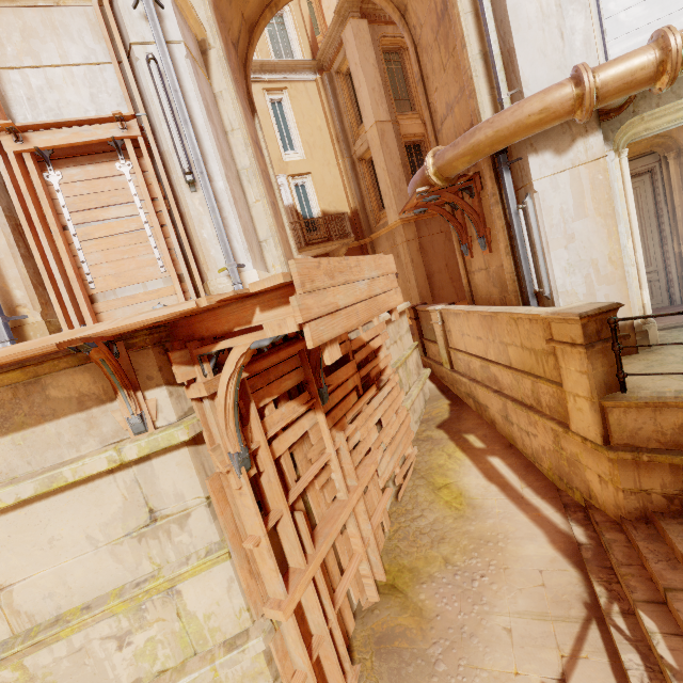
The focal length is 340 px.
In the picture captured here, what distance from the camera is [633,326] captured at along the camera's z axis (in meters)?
5.50

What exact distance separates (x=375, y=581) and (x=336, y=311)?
4.70 metres

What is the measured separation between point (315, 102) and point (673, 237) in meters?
15.4

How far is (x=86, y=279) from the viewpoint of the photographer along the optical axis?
468cm

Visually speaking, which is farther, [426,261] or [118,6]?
[426,261]

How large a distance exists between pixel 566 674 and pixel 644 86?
7.19m

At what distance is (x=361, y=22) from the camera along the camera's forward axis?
13.4m

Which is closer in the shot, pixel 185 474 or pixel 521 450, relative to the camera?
pixel 185 474

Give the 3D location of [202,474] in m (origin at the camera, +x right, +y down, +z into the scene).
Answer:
(-1.34, 1.28, 3.29)

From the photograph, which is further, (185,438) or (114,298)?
(114,298)

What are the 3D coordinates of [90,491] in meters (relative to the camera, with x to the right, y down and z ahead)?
(-2.18, 1.30, 2.97)

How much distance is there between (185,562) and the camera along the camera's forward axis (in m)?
3.17

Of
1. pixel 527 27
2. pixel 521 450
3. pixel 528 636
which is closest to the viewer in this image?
pixel 528 636

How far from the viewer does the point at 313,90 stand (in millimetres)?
16266

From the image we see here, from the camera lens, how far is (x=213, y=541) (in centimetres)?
331

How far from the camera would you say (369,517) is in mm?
5633

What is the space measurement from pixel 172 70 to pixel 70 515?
524 cm

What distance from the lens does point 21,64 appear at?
4434 mm

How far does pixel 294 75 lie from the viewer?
15.7m

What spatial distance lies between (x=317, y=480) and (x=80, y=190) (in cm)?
504

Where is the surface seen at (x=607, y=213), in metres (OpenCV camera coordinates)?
(4.13, -1.98, 5.30)

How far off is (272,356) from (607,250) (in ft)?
17.9

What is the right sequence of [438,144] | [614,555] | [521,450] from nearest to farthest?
[614,555], [521,450], [438,144]
